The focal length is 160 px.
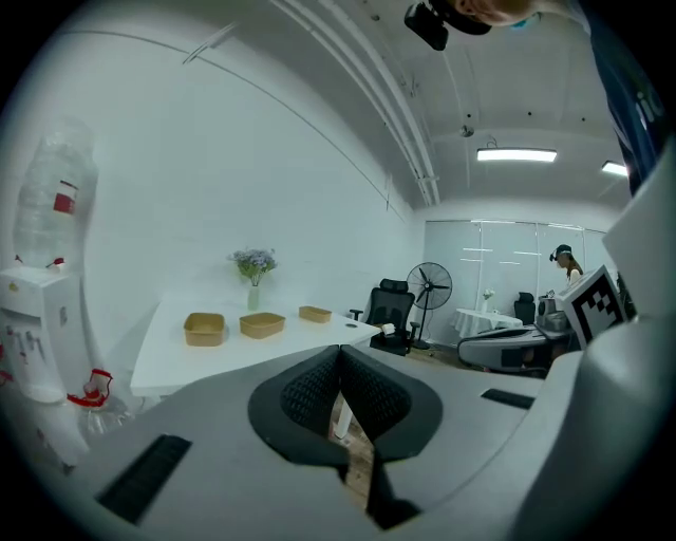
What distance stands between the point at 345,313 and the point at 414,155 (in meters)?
2.357

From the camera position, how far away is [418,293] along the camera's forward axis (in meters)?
2.747

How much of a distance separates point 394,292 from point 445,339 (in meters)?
1.875

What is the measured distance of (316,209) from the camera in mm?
1220

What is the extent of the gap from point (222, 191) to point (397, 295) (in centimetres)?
200.2

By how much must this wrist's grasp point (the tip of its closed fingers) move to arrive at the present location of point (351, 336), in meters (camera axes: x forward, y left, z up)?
(0.550, -0.048, -0.238)

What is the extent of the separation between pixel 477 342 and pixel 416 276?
297.9cm

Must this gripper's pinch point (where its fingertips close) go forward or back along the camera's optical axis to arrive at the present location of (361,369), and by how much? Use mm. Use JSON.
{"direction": "back", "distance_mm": 30}

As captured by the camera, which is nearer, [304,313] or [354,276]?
[304,313]

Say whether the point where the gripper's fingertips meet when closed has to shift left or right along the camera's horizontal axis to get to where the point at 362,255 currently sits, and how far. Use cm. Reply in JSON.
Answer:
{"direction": "right", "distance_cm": 27.4}

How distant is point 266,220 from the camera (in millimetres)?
915

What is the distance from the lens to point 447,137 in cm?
189.5

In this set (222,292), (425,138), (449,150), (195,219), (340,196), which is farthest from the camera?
(449,150)

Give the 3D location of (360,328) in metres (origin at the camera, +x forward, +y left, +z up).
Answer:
(0.794, -0.116, -0.305)

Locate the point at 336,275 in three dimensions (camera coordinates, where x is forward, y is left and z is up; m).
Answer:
(1.477, 0.016, -0.056)

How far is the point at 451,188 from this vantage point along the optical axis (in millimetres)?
2890

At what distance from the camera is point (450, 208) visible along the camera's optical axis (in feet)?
9.561

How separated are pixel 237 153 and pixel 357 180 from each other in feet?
4.126

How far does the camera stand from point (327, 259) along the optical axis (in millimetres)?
1369

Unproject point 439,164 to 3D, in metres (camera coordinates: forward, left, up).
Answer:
(2.758, -2.208, 2.283)

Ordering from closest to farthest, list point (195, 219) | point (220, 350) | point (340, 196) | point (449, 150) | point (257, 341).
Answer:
point (220, 350) < point (257, 341) < point (195, 219) < point (340, 196) < point (449, 150)

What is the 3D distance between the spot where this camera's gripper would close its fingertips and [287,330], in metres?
0.581

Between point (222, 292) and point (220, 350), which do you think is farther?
point (222, 292)

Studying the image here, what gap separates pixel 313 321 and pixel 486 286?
3.344 meters

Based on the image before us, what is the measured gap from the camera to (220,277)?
2.418ft

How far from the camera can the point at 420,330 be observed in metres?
2.685

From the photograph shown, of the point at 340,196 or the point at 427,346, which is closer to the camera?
the point at 340,196
